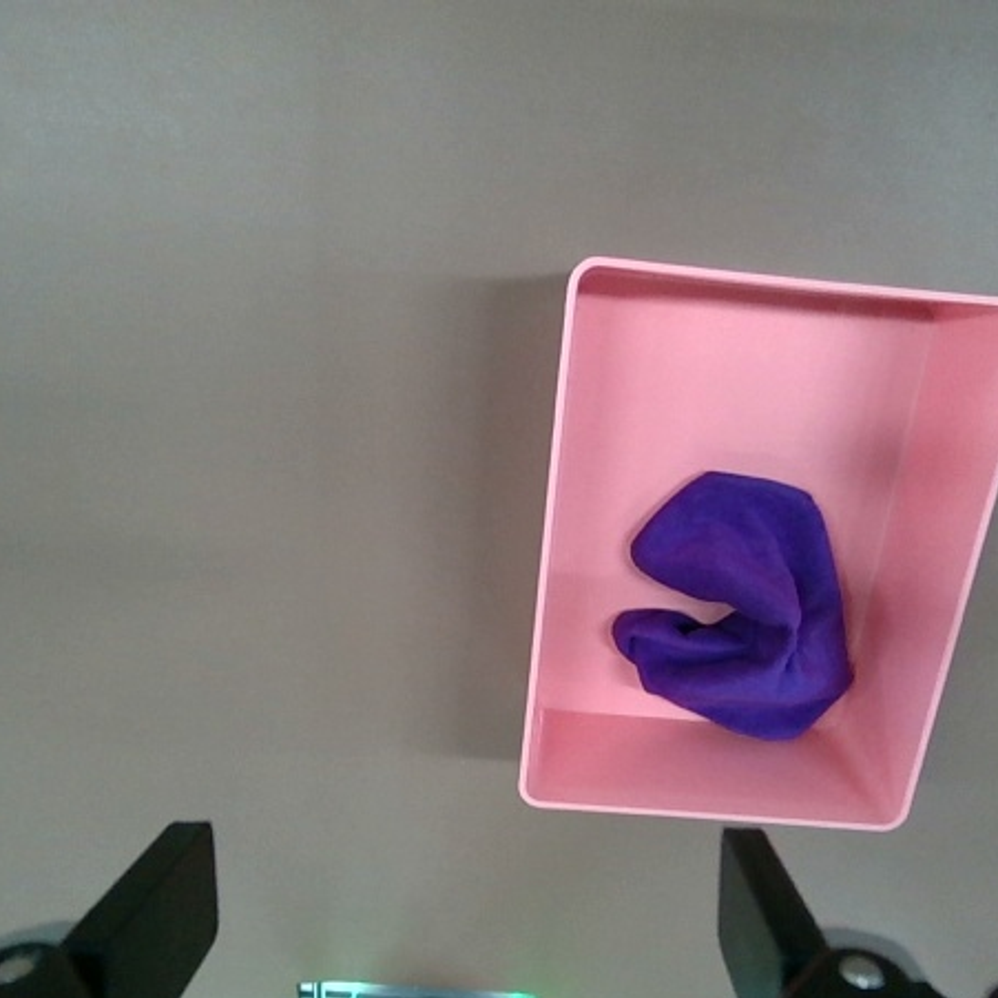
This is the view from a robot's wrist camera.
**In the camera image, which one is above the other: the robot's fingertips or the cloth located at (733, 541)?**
the cloth located at (733, 541)

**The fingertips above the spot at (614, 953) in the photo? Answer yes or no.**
yes

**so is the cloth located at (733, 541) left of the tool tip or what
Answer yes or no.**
no

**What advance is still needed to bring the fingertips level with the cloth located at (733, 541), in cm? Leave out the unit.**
38.8

